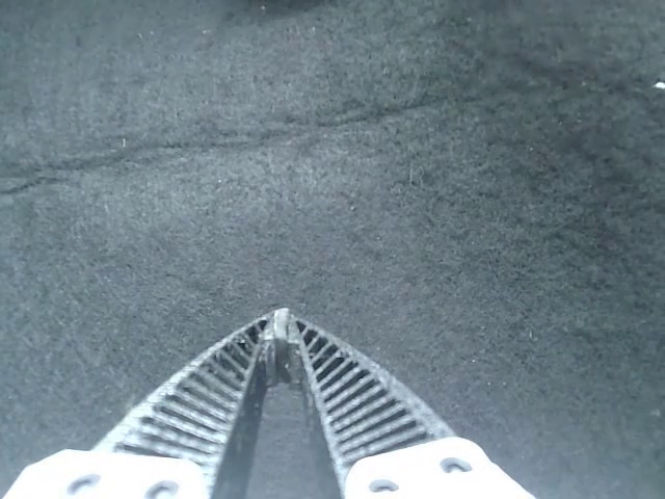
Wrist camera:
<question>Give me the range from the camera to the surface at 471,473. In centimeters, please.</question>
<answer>7.1 cm</answer>
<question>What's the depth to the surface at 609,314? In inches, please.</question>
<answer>5.7 in</answer>
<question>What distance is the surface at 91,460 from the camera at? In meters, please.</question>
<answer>0.071 m</answer>
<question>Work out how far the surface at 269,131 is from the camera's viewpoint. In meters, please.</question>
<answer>0.170 m</answer>
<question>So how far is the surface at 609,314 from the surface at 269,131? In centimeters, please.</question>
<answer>12.5 cm</answer>
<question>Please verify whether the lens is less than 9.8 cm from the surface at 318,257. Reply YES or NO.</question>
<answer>NO</answer>
